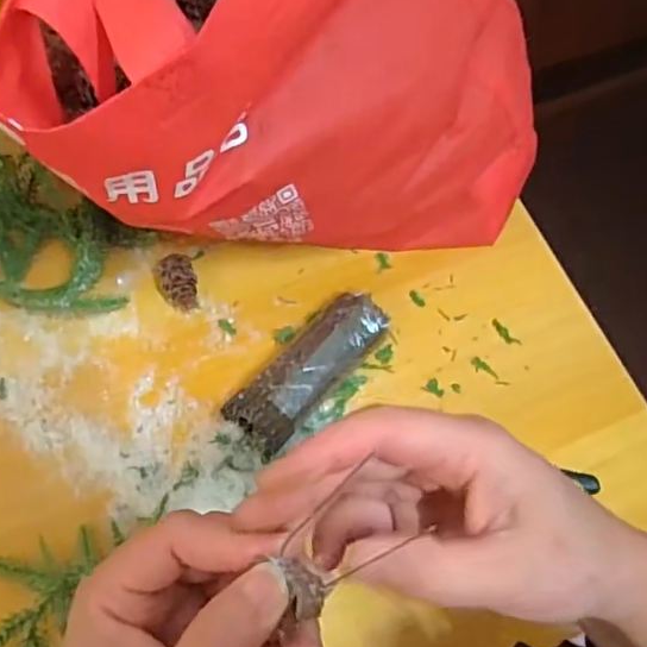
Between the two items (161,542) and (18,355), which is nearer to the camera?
(161,542)

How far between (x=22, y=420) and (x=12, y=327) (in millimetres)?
62

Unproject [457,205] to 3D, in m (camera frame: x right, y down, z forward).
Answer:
(0.083, -0.073, 0.433)

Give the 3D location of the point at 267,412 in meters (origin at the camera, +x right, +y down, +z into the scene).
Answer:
(-0.031, 0.049, 0.373)

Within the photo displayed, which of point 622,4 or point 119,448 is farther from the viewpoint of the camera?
point 622,4

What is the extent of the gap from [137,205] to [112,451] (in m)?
0.15

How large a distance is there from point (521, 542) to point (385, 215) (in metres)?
0.24

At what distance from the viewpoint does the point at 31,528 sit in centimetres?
35.8

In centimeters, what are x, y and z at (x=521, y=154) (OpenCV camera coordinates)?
(12.7, -10.8, 45.0)

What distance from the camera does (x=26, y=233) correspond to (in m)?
0.43

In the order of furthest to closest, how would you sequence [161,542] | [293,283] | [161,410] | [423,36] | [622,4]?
[622,4], [293,283], [161,410], [423,36], [161,542]

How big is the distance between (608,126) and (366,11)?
18.70 inches

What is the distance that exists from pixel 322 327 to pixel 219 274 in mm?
82

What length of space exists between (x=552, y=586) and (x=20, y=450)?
0.977 ft

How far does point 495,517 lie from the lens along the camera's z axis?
216 millimetres

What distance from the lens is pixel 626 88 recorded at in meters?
0.68

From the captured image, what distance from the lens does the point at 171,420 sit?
0.39 metres

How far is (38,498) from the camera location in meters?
0.37

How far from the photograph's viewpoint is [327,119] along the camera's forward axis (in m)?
0.34

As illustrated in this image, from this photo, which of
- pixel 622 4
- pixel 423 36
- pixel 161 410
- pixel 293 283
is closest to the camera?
pixel 423 36

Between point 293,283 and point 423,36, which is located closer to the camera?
point 423,36

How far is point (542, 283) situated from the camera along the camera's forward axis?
45.8cm

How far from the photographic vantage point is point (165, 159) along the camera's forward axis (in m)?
0.28
